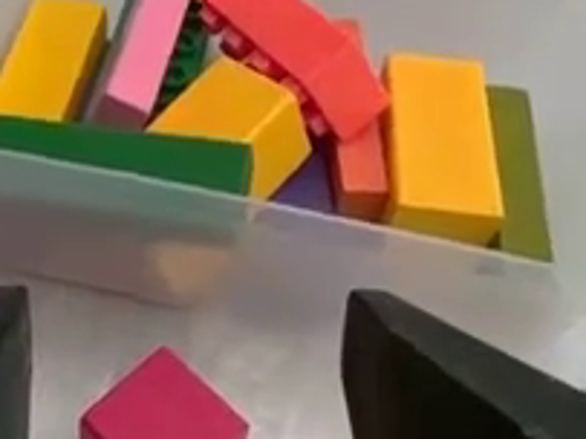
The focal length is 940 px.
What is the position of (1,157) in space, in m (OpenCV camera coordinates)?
(-0.072, -0.015, 0.227)

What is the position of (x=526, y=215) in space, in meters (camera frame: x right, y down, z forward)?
(0.063, -0.002, 0.287)

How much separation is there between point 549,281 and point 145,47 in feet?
0.41

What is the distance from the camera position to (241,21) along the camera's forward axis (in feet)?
0.95

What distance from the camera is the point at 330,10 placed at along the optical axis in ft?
1.13

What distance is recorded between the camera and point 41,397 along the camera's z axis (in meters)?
0.26

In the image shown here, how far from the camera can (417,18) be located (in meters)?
0.34

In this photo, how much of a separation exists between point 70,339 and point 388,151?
0.356 feet

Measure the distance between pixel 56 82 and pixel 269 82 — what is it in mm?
65

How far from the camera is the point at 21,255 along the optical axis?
26.9cm

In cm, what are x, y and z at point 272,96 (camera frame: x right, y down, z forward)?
(-0.7, -3.5, 27.2)

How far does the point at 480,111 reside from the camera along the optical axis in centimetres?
30.2

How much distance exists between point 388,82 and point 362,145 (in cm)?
2.6

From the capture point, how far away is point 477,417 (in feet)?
0.27

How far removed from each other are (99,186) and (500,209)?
0.11m

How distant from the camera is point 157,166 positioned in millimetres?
244

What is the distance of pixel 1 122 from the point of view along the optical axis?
248mm
